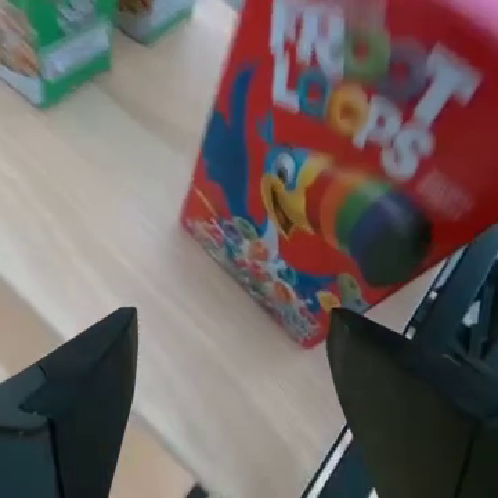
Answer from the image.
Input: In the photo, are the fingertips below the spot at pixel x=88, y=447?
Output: no
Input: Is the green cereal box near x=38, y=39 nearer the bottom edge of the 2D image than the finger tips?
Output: no
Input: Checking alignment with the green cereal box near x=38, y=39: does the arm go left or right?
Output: left
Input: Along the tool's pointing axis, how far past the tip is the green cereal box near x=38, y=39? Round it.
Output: about 9 centimeters
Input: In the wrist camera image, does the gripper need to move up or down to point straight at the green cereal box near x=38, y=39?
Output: up
